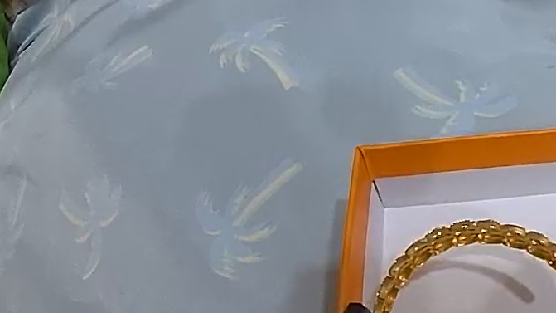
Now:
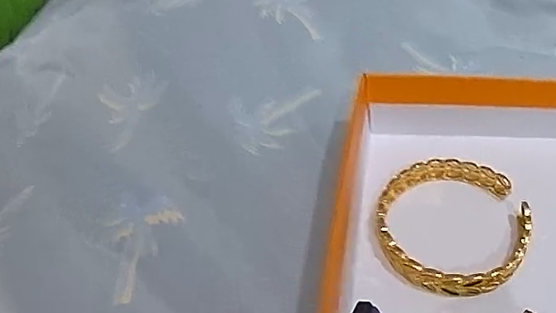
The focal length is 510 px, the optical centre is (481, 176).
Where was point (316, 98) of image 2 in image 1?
[297, 176]
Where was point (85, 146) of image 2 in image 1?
[58, 275]
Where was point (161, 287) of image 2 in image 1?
out of view
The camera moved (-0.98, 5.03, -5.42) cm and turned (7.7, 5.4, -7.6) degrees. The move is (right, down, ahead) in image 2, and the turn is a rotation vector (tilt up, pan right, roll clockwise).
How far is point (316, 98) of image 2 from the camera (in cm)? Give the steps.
In image 1: (297, 176)
Lens distortion: too large to triangulate
Depth by eye ≈ 22.9 cm
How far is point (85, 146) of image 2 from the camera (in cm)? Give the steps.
In image 1: (58, 275)
Lens distortion: too large to triangulate
Depth by eye ≈ 18.8 cm
